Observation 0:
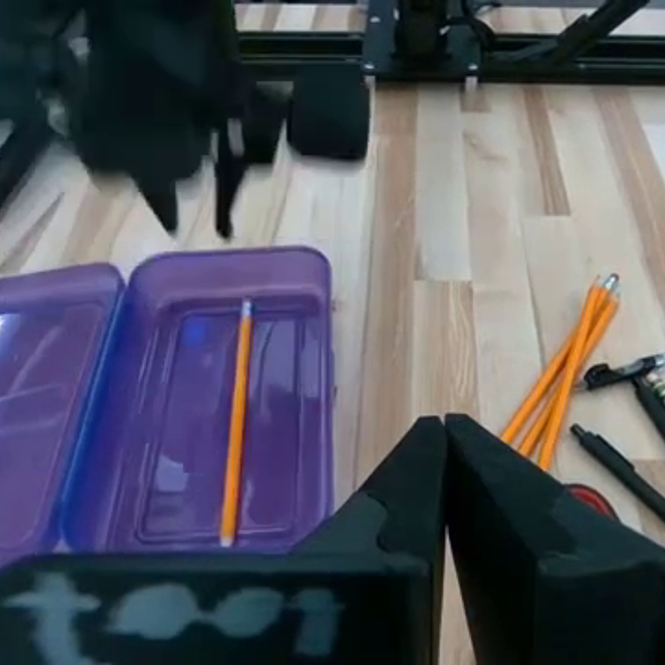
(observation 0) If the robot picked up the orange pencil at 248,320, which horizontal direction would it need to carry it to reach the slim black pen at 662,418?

right

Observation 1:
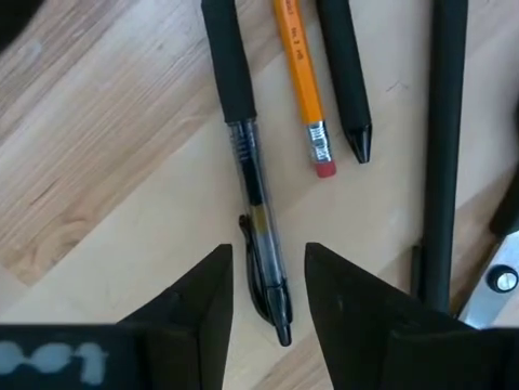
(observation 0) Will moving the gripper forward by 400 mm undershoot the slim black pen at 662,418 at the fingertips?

no

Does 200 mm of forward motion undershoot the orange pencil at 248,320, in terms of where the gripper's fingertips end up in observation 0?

yes

